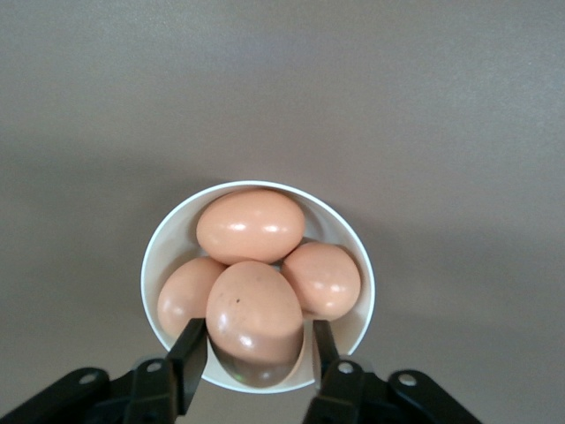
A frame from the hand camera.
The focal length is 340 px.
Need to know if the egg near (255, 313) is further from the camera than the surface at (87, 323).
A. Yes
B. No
B.
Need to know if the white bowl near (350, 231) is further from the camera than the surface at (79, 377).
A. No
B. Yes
B.
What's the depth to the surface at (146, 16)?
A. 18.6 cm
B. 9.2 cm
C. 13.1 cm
A.
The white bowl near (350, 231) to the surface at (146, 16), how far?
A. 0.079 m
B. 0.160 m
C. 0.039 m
B.
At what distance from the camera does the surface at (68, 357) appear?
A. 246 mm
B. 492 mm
A.
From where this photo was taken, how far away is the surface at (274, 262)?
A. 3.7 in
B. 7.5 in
B.
